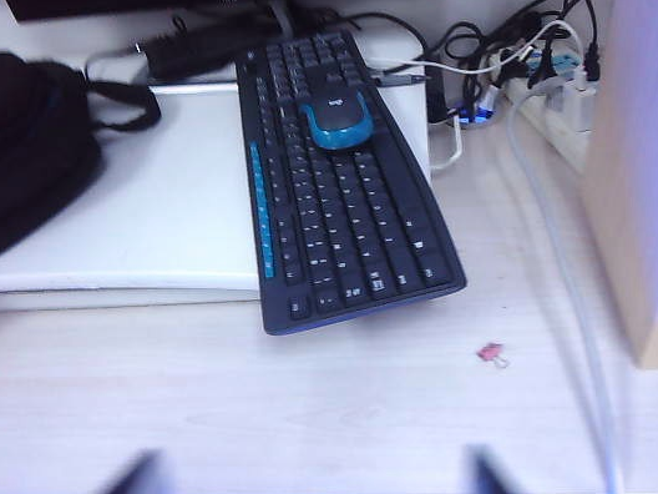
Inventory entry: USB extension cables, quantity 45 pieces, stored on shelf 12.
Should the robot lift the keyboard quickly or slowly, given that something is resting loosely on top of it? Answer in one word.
Slowly
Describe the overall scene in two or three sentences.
A pale wood-grain desk holds a white slab-like object with a dark keyboard lying partly across it and a black bag at the left. Several cables are tangled near the back and right side, and other small items lie about. Two blurry dark shapes, probably the gripper's fingers, show at the bottom edge.
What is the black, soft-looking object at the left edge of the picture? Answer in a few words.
A black bag with a strap
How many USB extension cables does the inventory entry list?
45 pieces
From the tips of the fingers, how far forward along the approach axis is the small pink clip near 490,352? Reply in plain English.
Approx. 26.0 centimeters.
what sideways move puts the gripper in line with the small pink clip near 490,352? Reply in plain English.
It's 9.2 centimeters right.
